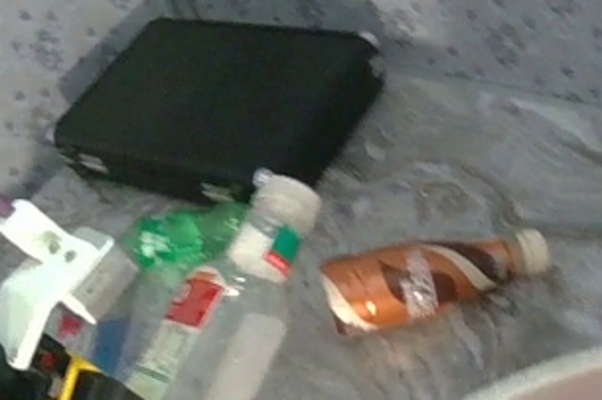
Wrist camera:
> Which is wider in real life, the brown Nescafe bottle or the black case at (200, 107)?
The black case
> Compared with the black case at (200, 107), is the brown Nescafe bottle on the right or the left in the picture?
Right
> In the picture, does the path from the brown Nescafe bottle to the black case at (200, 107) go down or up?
Up
